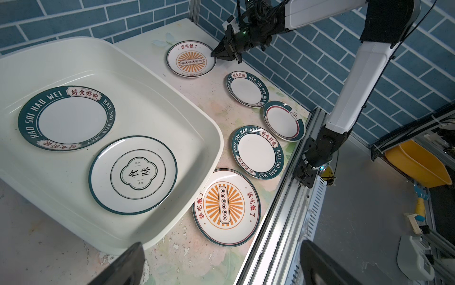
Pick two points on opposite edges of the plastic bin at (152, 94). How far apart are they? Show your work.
True span ≈ 35.5 cm
Edges: (39, 209), (143, 65)
Apparent span = √((143 - 39)² + (209 - 65)²) = 178 px
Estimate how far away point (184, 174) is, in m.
0.412
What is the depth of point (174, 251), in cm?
33.9
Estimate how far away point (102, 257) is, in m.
0.301
